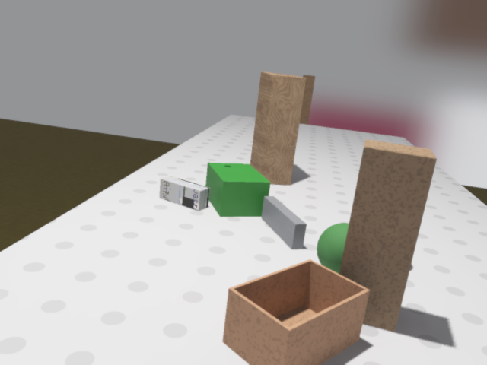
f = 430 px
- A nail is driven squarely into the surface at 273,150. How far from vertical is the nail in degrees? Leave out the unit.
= 90
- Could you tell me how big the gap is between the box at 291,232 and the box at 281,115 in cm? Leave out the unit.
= 16
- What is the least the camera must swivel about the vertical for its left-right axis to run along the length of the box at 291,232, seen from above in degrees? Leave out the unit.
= 71
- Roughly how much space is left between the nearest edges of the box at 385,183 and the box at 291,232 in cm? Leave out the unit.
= 10
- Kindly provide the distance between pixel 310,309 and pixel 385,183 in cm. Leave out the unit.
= 13
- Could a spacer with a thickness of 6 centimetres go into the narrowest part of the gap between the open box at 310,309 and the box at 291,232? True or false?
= true
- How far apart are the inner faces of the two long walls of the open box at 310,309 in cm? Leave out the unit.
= 6
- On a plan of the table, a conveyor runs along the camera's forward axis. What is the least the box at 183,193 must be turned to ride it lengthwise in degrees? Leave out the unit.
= 60
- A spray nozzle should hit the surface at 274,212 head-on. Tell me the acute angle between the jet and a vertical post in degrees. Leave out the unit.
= 89
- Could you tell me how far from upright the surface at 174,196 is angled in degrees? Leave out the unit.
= 0
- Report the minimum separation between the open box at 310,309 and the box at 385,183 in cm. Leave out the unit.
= 1
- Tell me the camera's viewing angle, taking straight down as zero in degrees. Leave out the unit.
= 74
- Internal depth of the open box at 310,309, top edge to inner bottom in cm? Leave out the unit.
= 4
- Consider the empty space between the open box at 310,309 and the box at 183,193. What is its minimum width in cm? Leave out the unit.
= 24
